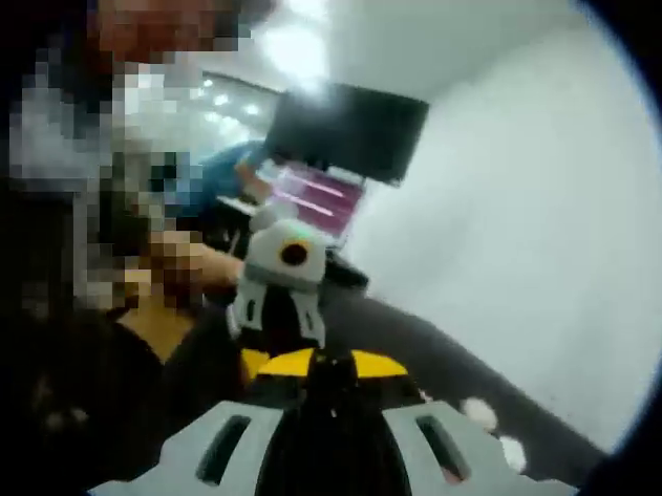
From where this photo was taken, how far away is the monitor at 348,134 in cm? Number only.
75.0

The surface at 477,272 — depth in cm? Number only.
65.9

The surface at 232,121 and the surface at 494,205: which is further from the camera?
surface at 232,121

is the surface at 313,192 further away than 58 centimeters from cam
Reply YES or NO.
YES.

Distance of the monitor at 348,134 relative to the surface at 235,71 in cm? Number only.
266.7

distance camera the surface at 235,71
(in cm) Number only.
204.4

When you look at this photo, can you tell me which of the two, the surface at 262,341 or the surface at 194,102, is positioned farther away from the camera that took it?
surface at 194,102

